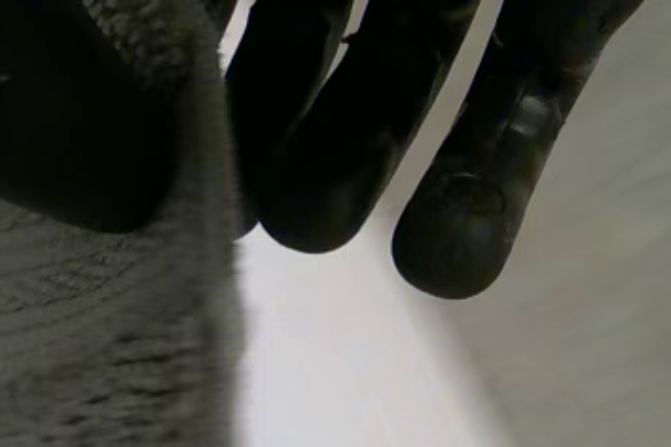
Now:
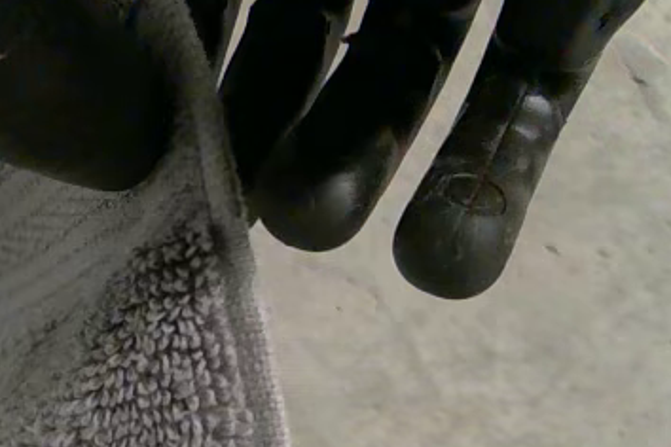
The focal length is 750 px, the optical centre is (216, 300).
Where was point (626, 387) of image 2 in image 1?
out of view
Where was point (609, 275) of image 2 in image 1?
out of view
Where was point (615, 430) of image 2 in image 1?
out of view
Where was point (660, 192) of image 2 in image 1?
out of view
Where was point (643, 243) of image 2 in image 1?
out of view
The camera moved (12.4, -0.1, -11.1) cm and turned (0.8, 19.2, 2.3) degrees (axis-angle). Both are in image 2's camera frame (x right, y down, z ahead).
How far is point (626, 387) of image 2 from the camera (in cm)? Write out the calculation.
Match in image 1: out of view, so can't triangulate
Depth by eye ≈ 62.5 cm
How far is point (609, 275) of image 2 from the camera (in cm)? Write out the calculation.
Match in image 1: out of view, so can't triangulate
Depth by eye ≈ 61.4 cm
